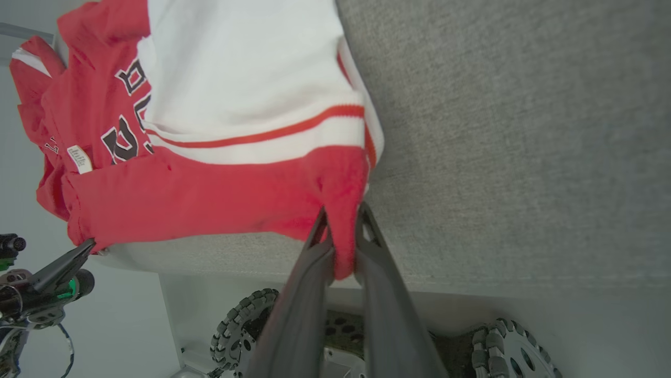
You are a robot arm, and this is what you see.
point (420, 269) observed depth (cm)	11.3
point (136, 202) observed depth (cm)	22.8
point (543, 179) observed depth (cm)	7.8
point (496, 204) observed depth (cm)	8.7
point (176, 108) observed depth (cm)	13.7
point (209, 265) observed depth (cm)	22.8
